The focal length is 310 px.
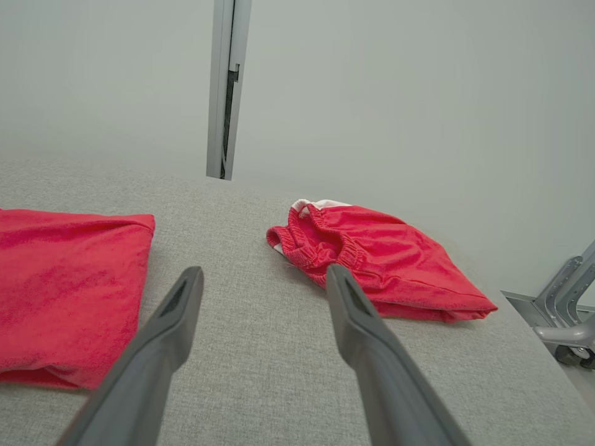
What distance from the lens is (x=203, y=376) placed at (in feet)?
0.619

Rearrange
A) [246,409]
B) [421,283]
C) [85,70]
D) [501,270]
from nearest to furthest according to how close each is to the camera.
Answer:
[246,409]
[421,283]
[85,70]
[501,270]

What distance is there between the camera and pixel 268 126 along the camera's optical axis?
1.841ft

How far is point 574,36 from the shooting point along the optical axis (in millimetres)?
528

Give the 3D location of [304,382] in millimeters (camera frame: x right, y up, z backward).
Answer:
(4, -108, -206)

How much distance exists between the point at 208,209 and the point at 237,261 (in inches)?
3.44

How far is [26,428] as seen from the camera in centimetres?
13.9

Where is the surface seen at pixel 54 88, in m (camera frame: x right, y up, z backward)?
(-0.441, 0.247, -0.491)

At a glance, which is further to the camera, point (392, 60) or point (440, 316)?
point (392, 60)

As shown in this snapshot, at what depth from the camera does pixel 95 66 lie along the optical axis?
48.1 centimetres

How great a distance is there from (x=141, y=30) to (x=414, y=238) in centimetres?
52.0

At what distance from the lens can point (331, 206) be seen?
1.109 ft

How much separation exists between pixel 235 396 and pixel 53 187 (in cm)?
28.8

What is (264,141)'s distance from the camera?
57.4 cm

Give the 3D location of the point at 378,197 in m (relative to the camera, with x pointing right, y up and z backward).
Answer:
(0.167, 0.054, -0.659)

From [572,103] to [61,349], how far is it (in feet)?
2.702

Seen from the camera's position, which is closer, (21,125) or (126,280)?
(126,280)

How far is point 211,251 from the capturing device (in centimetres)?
27.9

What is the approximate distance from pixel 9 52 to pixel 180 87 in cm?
31.0

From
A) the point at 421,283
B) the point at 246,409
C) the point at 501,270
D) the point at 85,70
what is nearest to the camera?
the point at 246,409

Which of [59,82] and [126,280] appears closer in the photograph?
[126,280]

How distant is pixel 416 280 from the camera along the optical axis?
273 millimetres

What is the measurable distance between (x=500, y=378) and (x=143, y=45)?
2.082 feet
